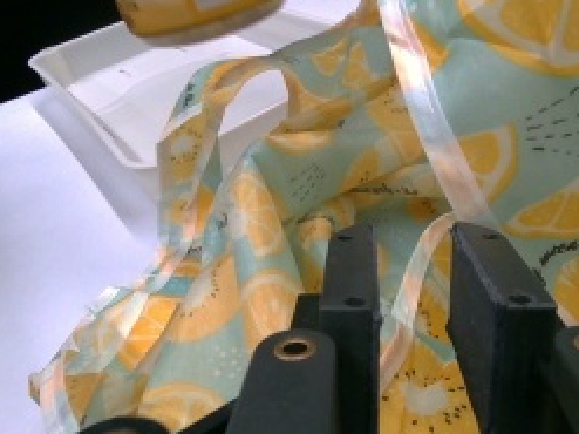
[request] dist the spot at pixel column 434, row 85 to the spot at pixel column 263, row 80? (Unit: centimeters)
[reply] 34.7 centimeters
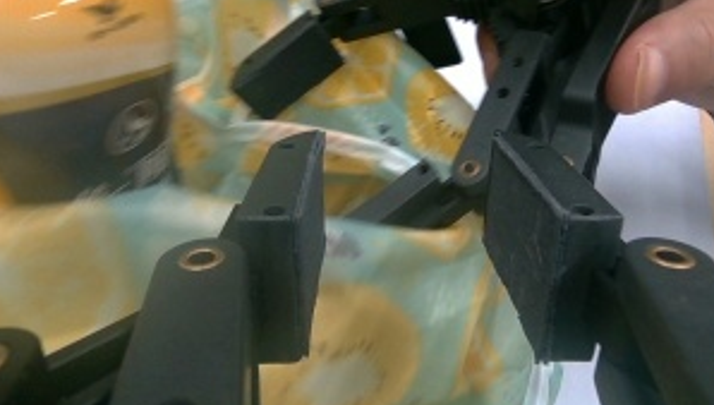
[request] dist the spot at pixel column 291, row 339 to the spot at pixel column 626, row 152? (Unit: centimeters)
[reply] 26.5 centimeters
